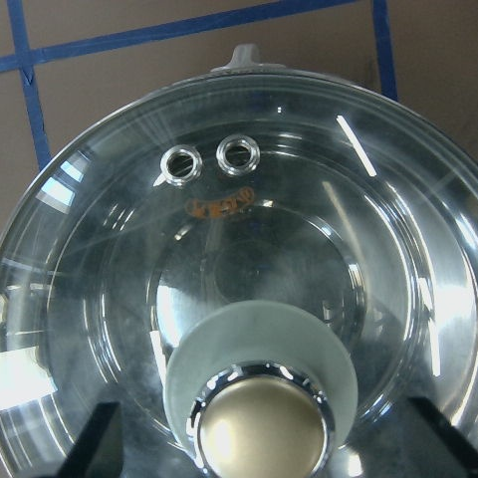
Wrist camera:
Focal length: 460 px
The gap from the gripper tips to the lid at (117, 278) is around 12.6 cm.
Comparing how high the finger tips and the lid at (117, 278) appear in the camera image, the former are lower.
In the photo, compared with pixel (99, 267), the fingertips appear lower.
